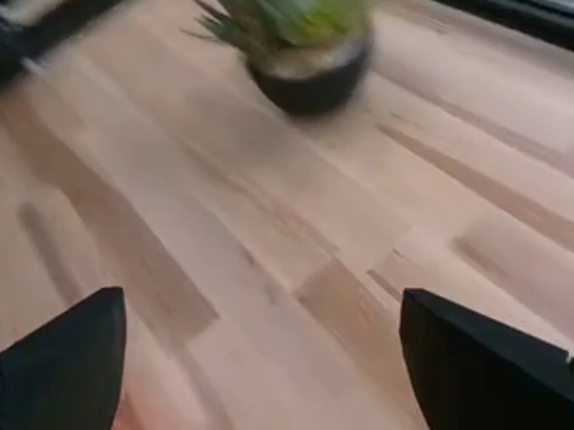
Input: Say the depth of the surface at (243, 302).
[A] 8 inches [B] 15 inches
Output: B
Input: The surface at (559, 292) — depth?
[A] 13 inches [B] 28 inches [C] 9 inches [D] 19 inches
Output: A
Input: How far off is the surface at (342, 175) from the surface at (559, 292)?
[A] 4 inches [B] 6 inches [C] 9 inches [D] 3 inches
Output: B
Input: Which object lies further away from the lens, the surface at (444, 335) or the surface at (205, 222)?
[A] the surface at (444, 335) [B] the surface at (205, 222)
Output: B
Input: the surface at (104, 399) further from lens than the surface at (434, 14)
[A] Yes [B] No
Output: B
